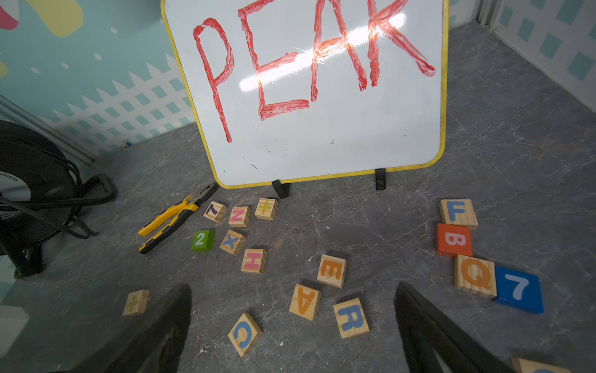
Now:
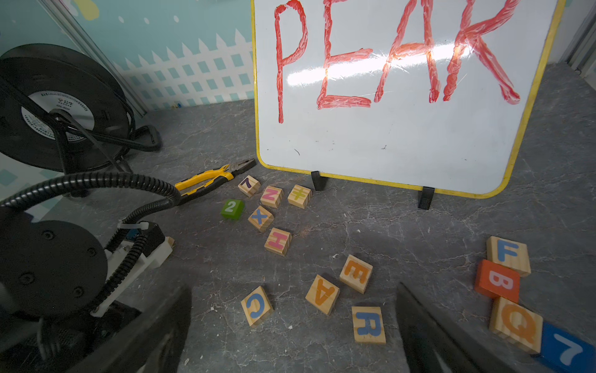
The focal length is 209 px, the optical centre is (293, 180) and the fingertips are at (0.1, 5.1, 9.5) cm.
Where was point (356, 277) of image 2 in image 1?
[332, 274]
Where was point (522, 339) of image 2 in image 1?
[481, 288]
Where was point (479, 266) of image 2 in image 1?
[436, 231]
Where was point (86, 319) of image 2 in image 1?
out of view
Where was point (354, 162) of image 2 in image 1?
[309, 162]
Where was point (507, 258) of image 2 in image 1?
[457, 217]
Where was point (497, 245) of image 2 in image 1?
[447, 206]
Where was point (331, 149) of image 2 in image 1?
[284, 155]
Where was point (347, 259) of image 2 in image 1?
[321, 260]
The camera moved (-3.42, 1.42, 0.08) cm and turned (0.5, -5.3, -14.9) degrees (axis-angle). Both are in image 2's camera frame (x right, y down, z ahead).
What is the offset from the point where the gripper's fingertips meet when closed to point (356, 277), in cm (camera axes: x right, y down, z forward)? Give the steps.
In image 1: (332, 274)
Lens distortion: small
Without the rotation = (332, 274) rotated by (-0.5, 5.3, 14.9) degrees = (326, 287)
Parallax in x = 326 - 356 = -30 px
Pixels from centre = 326 - 293 = 33 px
Depth = (focal length * move right - pixels from centre * move ahead) / parallax = (209 * (-3.42) - 33 * 0.08) / (-30) = (-714.78 - 2.64) / (-30) = -717.42 / (-30) = 23.9 cm
Right of the camera: about 7.3 cm
Down from the camera: about 10.3 cm
Offset = (right, down, depth) - fingertips = (7.3, 10.3, 23.9) - (0.1, 5.1, 9.5) = (7.2, 5.2, 14.4) cm
Would closing now pinch that exact spot? no
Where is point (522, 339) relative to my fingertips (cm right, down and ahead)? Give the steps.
In image 1: (481, 288)
Lens distortion: small
Without the rotation = (481, 288) rotated by (-0.5, 5.3, 14.9) degrees = (481, 352)
Parallax in x = 481 - 522 = -41 px
Pixels from centre = 481 - 293 = 188 px
Depth = (focal length * move right - pixels from centre * move ahead) / parallax = (209 * (-3.42) - 188 * 0.08) / (-41) = (-714.78 - 15.04) / (-41) = -729.82 / (-41) = 17.8 cm
Right of the camera: about 19.6 cm
Down from the camera: about 12.6 cm
Offset = (right, down, depth) - fingertips = (19.6, 12.6, 17.8) - (0.1, 5.1, 9.5) = (19.5, 7.5, 8.3) cm
Would closing now pinch that exact spot? no
